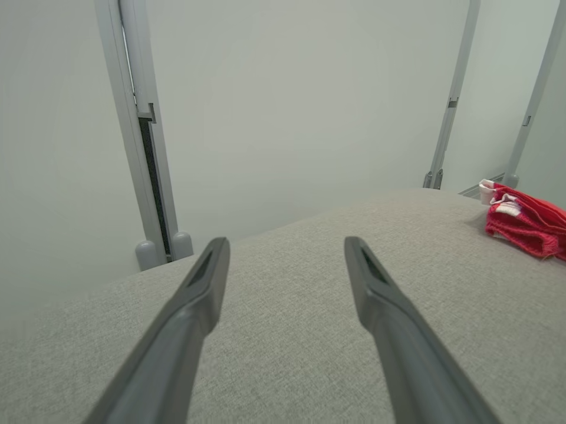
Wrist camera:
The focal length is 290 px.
Question: Quick one: the spot at <483, 259> or the spot at <322, 29>, which is farther out from the camera?
Answer: Out of the spot at <322, 29> and the spot at <483, 259>, the one further from the camera is the spot at <322, 29>.

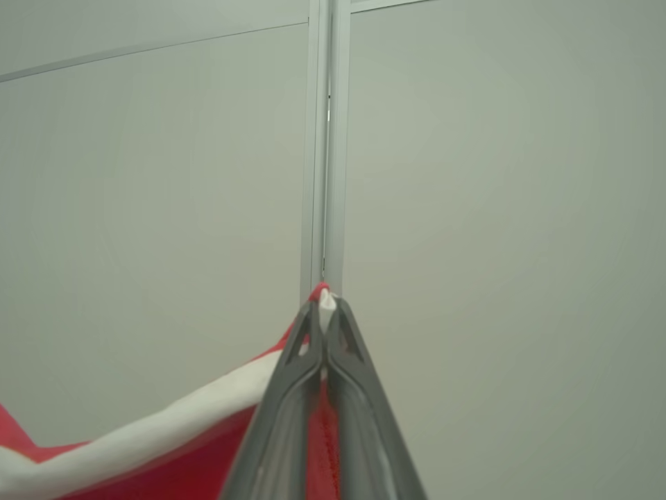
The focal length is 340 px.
Question: Quick one: the spot at <531, 157> or the spot at <89, 349>, which is farther out from the camera?
Answer: Out of the spot at <89, 349> and the spot at <531, 157>, the one further from the camera is the spot at <89, 349>.

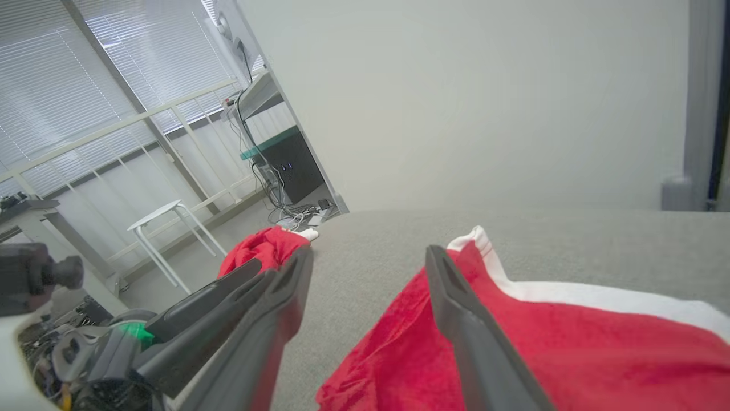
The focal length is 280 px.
Question: Quick one: the spot at <49, 146> or the spot at <509, 67>, which is farther out from the camera?
Answer: Out of the spot at <509, 67> and the spot at <49, 146>, the one further from the camera is the spot at <49, 146>.

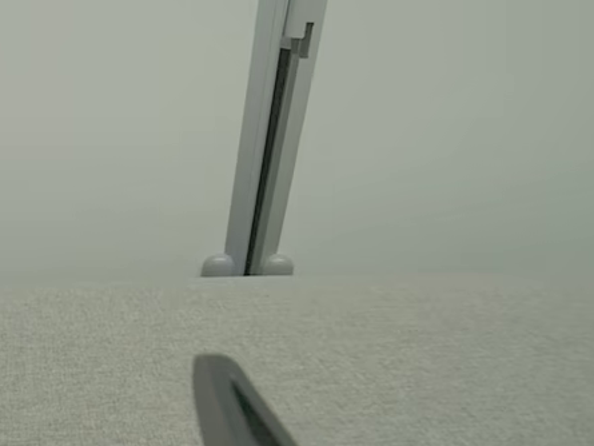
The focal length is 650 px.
Question: Quick one: the spot at <379, 128> or the spot at <51, 349>, which is farther out from the camera?
Answer: Out of the spot at <51, 349> and the spot at <379, 128>, the one further from the camera is the spot at <379, 128>.

